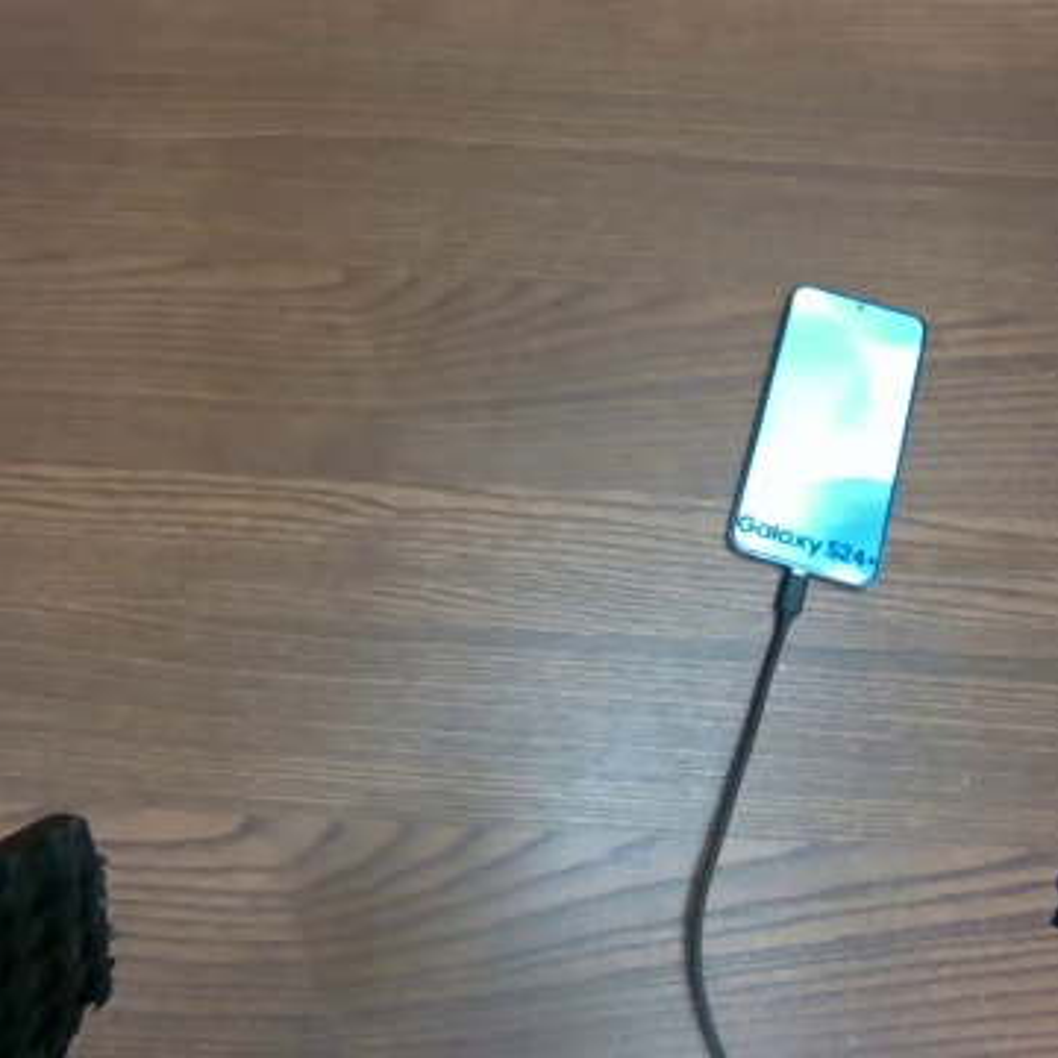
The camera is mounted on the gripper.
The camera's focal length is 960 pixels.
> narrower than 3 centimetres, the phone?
No
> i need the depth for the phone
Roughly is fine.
48 centimetres
